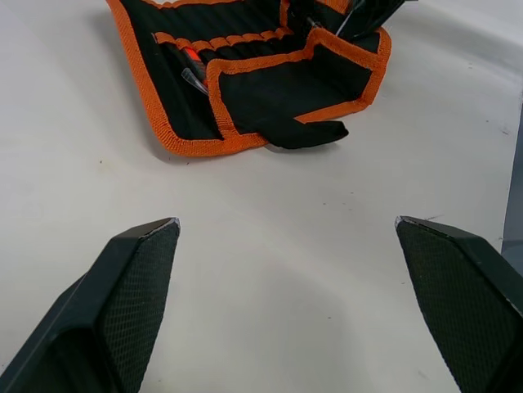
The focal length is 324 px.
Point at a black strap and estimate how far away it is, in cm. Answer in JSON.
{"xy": [306, 134], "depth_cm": 19.2}
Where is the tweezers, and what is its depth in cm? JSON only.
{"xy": [193, 77], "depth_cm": 19.6}
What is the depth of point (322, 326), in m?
0.14
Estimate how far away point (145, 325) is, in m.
0.07
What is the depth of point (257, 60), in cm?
22.0
